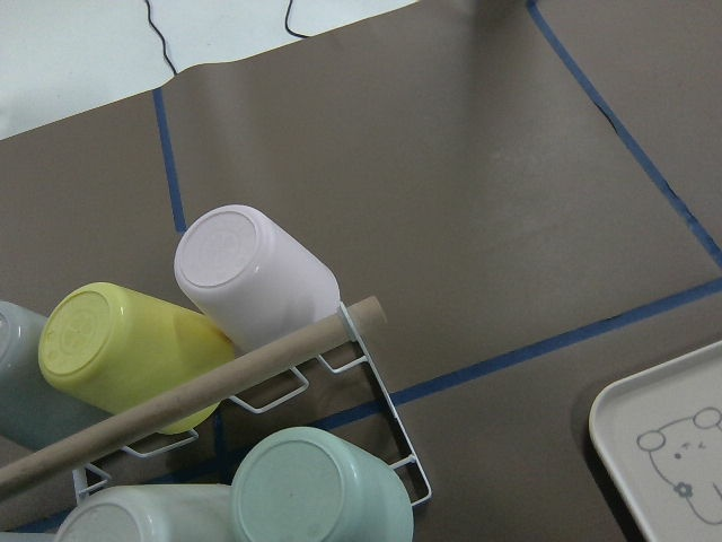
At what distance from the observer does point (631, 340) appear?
0.379 metres

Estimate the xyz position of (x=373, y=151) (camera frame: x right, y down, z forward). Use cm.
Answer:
(1.1, -11.3, 48.6)

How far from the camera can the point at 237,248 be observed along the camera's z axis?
26.7 centimetres

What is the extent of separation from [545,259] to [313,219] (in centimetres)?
19.7

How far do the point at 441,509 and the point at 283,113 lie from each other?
15.11 inches

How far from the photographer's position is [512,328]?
1.295 ft

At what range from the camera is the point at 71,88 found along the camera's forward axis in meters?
0.743

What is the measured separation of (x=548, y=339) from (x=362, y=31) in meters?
0.377

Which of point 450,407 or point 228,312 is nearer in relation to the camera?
point 228,312

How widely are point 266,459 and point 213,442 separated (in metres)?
0.186

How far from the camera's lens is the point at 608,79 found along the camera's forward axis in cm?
48.7

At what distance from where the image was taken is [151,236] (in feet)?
1.568

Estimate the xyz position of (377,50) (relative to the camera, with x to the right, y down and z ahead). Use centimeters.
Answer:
(1.6, -23.2, 54.3)

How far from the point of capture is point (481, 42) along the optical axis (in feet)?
1.737

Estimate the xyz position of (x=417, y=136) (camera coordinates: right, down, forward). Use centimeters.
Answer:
(5.2, -12.8, 48.8)

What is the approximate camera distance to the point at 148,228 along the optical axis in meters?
0.482

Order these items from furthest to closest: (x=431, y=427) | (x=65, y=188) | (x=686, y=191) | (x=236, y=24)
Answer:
1. (x=236, y=24)
2. (x=65, y=188)
3. (x=686, y=191)
4. (x=431, y=427)

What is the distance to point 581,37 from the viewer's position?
0.514 metres

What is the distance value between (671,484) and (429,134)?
0.333 meters

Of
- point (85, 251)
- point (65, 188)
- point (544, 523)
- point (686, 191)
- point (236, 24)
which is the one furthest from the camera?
point (236, 24)

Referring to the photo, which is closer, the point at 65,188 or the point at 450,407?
the point at 450,407

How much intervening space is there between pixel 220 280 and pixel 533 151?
1.047ft

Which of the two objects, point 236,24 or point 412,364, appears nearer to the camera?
point 412,364
